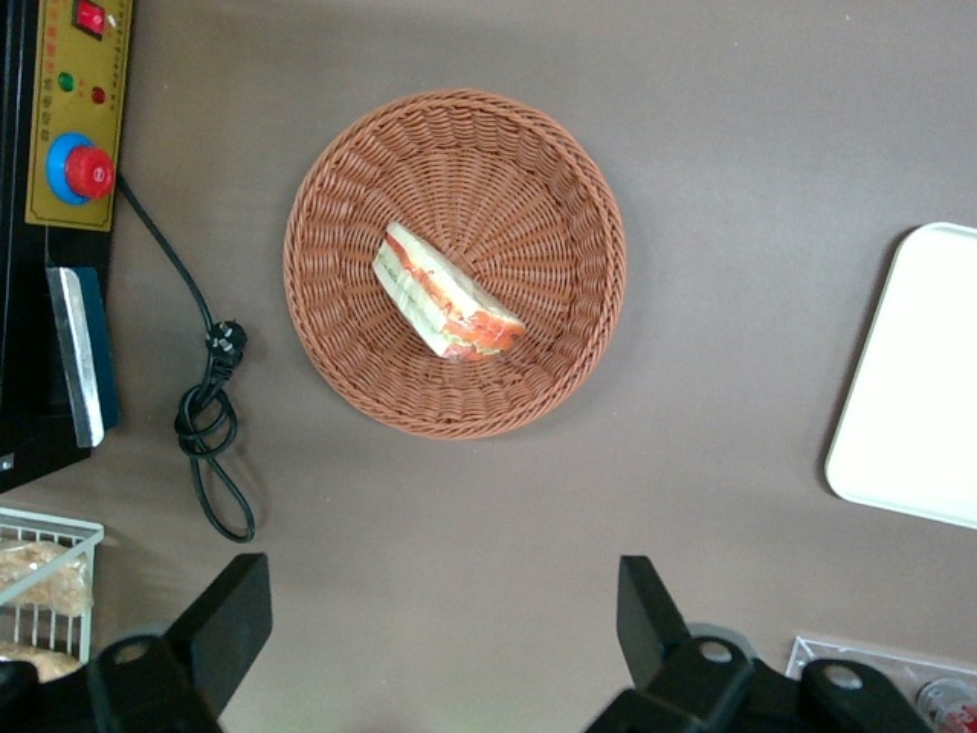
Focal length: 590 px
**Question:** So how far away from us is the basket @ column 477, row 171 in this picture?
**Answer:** 20.6 in.

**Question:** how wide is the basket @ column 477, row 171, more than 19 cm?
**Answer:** Yes.

